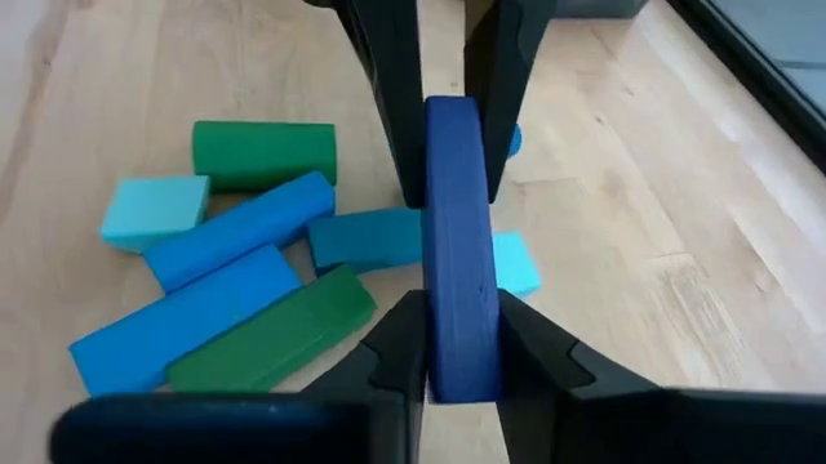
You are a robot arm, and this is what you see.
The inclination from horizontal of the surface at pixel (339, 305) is 0°.
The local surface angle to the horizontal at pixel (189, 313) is 3°.
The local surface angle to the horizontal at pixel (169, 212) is 5°.
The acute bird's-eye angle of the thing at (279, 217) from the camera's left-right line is 39°.
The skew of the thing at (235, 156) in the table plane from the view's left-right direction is 9°.
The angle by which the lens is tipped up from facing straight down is 34°.
